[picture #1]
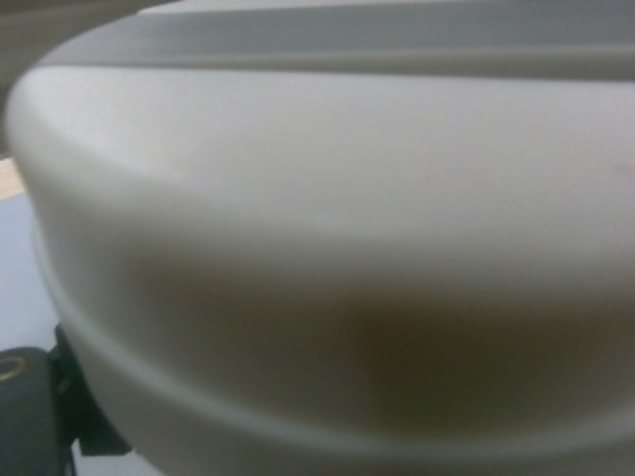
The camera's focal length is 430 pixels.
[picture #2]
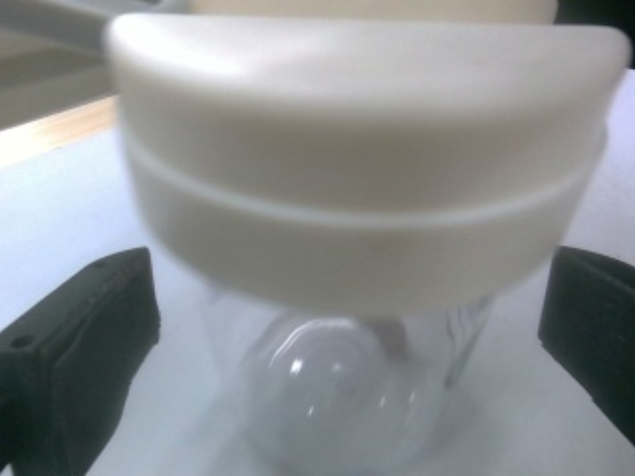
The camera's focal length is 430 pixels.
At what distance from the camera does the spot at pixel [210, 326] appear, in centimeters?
16.2

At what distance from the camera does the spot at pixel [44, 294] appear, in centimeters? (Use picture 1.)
17.3

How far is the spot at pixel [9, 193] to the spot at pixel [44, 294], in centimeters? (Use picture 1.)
14.2

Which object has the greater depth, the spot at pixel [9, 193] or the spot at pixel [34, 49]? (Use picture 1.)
spot at pixel [34, 49]

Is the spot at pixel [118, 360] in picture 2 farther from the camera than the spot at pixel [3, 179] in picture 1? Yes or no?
No.

